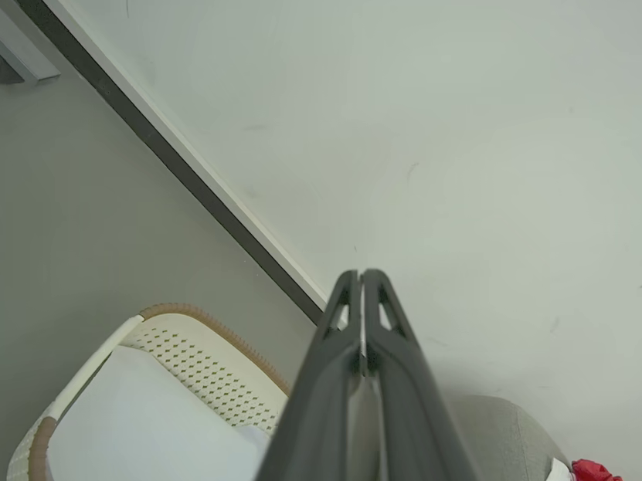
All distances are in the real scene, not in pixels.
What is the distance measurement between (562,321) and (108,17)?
95.1cm

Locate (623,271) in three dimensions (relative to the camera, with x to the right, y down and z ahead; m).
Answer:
(0.527, 0.053, 0.604)

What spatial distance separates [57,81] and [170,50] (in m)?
0.19

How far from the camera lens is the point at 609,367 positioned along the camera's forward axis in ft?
2.33

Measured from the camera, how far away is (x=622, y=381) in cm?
72.1

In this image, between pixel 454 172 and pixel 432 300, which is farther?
pixel 432 300

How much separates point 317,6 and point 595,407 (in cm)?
97.0

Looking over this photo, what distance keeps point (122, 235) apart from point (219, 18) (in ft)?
1.17

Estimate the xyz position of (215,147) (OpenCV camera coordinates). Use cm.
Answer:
(-18.5, -16.3, 68.3)

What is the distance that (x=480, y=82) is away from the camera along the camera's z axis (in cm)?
52.2

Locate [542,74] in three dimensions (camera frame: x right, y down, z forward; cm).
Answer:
(30.6, -23.1, 49.7)

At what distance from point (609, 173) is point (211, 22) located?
0.64m

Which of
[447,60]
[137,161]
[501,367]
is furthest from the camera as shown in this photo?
[501,367]

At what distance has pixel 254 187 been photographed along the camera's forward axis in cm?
70.3

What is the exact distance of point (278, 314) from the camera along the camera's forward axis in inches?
30.49

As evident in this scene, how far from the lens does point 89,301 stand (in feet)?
1.68

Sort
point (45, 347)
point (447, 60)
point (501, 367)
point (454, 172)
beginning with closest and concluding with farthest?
point (45, 347)
point (447, 60)
point (454, 172)
point (501, 367)

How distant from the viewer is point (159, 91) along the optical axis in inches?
25.70

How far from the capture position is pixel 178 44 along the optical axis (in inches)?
23.83

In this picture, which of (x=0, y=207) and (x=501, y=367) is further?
(x=501, y=367)

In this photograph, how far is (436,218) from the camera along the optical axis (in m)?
0.65

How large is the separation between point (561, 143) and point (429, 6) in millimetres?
274
